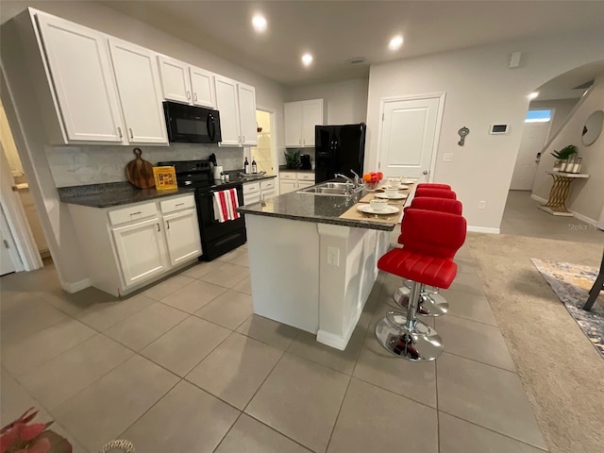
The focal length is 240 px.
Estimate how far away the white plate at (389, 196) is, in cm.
194.3
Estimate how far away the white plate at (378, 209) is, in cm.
148.1
